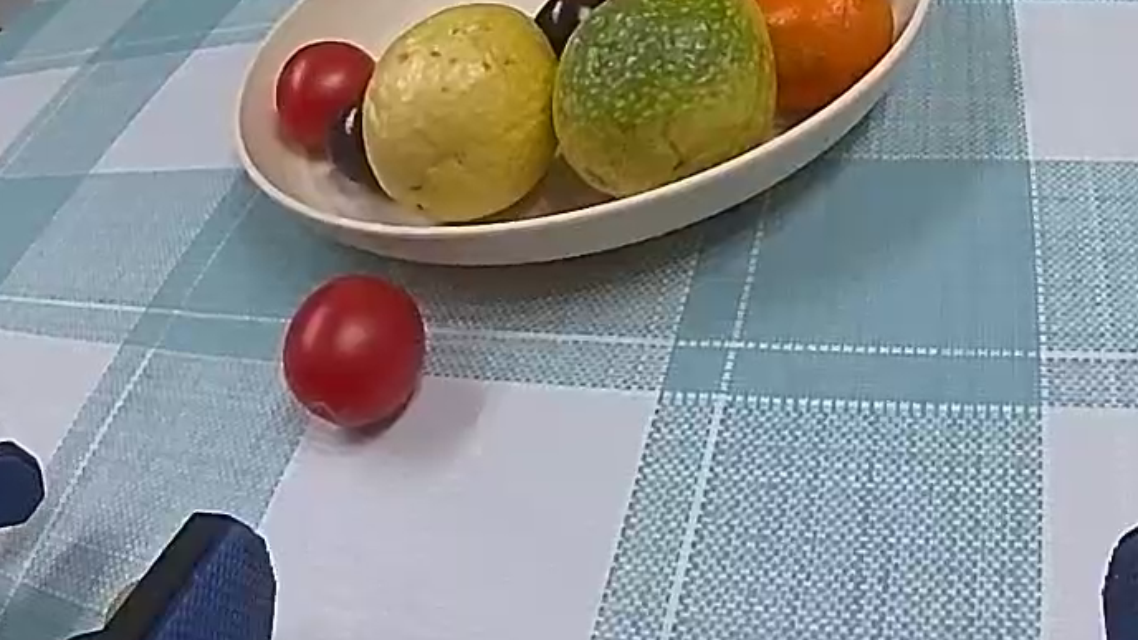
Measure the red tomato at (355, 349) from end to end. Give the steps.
Real span ~ 3.1 cm
Endpoints: (321, 418), (388, 283)
Span in pixels = sqrt((388 - 321)**2 + (418 - 283)**2) = 151 px
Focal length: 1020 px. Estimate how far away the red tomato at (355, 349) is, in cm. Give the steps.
Distance = focal length * real span / span in pixels = 1020 * 3.1 / 151 = 20.9 cm
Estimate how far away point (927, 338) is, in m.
0.198
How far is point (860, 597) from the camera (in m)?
0.160
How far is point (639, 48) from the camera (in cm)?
20.1
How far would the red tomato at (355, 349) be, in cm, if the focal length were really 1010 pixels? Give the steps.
Distance = focal length * real span / span in pixels = 1010 * 3.1 / 151 = 20.7 cm
